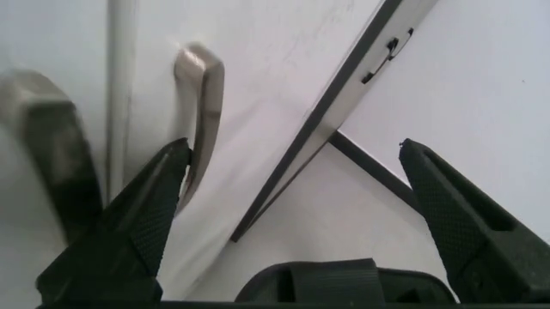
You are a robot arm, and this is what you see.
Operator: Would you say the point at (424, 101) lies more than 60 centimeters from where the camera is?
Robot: yes
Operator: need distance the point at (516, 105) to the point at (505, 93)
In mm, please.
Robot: approx. 58 millimeters
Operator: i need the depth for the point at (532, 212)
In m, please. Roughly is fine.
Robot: approx. 1.17 meters
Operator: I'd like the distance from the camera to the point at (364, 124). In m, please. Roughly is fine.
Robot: approx. 1.30 meters
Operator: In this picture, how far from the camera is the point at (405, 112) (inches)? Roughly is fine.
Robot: approx. 47 inches
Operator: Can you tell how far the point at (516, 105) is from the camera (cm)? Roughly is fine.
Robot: approx. 102 centimeters
